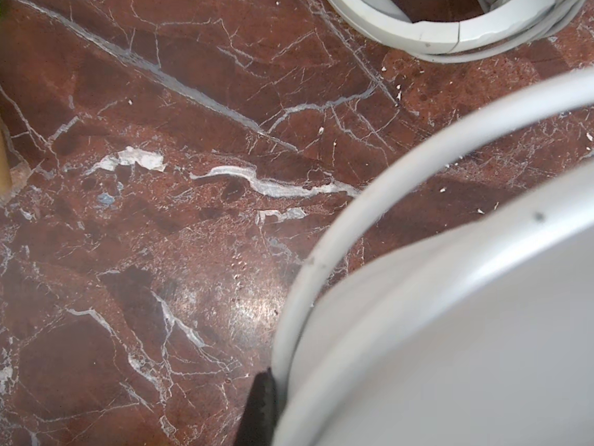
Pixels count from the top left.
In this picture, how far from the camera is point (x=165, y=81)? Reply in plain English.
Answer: Point (x=165, y=81) has a depth from the camera of 9.0 inches.
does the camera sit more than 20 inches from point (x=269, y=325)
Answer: no
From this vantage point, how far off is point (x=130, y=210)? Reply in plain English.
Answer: The depth at point (x=130, y=210) is 9.7 inches.
